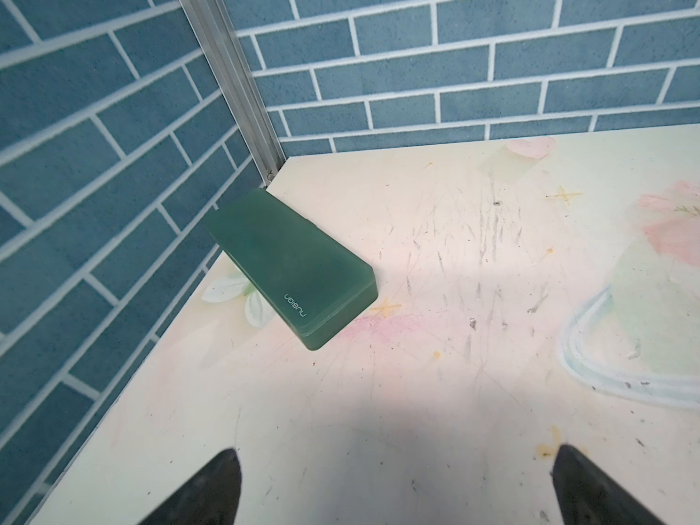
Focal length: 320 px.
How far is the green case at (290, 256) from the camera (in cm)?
25.7
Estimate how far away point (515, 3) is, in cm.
31.8
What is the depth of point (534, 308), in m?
0.22
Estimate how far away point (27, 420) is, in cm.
22.6
